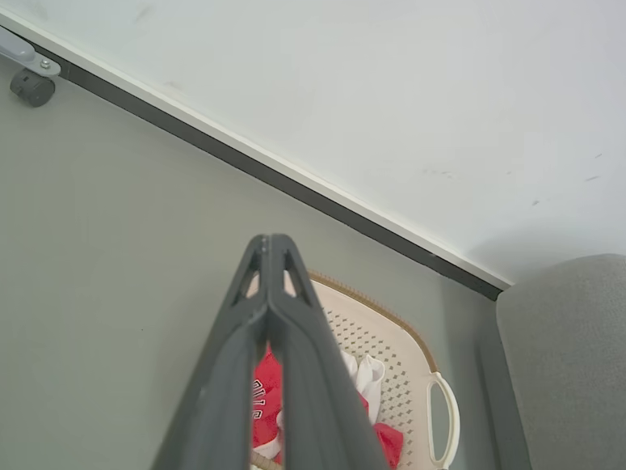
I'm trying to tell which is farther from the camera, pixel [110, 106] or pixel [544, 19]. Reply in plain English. Of pixel [110, 106] and pixel [544, 19], the one with the larger depth is pixel [110, 106].
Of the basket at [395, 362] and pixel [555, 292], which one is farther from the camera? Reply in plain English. Looking at pixel [555, 292] and the basket at [395, 362], the one further back is pixel [555, 292].
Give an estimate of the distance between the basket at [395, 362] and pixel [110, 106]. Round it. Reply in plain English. The segment joining the basket at [395, 362] and pixel [110, 106] has a length of 65 centimeters.
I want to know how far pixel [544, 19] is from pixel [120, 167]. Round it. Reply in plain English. The 3D distance between pixel [544, 19] and pixel [120, 167] comes to 66 centimeters.
